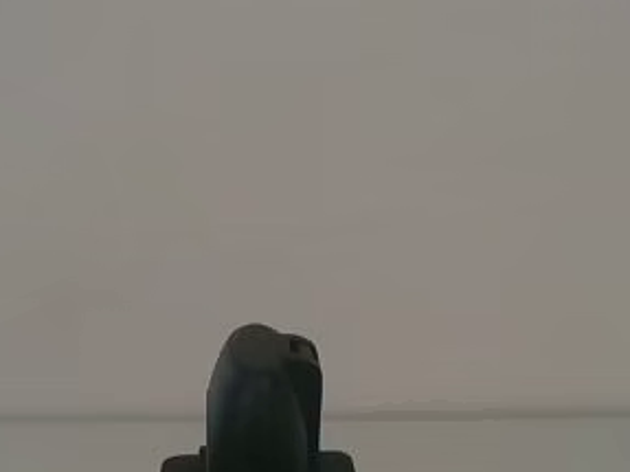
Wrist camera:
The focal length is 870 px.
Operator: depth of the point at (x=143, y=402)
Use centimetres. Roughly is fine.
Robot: The camera is 63 centimetres from the point at (x=143, y=402).
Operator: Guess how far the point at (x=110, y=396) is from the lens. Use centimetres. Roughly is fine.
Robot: Roughly 64 centimetres.
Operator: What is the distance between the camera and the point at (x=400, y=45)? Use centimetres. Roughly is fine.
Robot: That's 48 centimetres.
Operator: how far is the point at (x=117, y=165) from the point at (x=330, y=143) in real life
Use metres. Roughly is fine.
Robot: The distance is about 0.14 metres.
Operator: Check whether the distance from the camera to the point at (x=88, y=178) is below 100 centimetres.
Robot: Yes.
